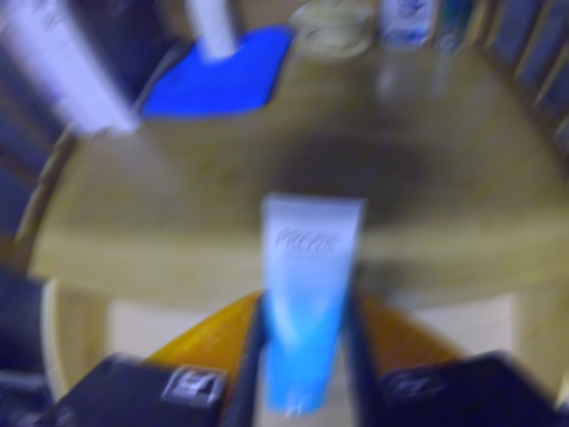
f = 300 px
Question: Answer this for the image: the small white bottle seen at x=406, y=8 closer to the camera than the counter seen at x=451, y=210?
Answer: No

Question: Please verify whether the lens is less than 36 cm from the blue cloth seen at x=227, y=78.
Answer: Yes

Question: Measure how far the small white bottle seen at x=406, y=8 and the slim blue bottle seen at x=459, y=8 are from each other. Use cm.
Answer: 7.1

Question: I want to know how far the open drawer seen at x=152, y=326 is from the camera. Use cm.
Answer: 30.4

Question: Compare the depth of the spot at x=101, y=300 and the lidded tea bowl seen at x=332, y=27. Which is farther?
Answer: spot at x=101, y=300

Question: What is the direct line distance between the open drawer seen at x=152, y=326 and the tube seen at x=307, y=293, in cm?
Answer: 26.9

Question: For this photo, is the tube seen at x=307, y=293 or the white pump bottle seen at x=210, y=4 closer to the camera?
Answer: tube

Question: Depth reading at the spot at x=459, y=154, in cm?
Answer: 21.6

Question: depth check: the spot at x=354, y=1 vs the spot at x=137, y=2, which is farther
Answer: spot at x=354, y=1

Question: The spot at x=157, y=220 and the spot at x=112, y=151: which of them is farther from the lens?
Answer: spot at x=112, y=151

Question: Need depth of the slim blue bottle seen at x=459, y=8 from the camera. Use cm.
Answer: 21.8

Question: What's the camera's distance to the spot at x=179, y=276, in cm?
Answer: 20.6

